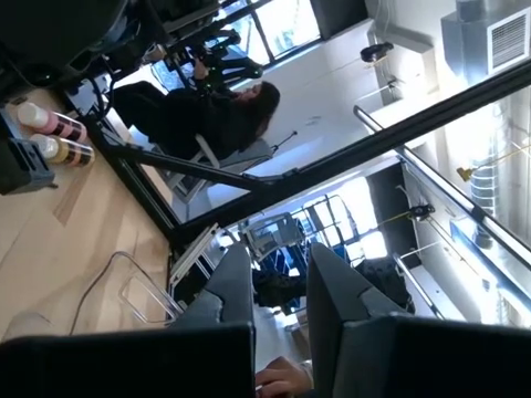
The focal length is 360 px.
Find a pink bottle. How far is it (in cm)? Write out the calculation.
Location: (47, 122)
Opposite edges: (16, 110), (86, 136)
Size in pixels = √((86 - 16)² + (136 - 110)²) = 75 px
True size ≈ 9.9 cm
Depth = focal length × true size / size in pixels = 360 × 9.9 / 75 = 47.5 cm
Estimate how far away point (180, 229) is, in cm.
73.4
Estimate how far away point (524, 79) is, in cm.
63.7
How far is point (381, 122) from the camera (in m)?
4.420
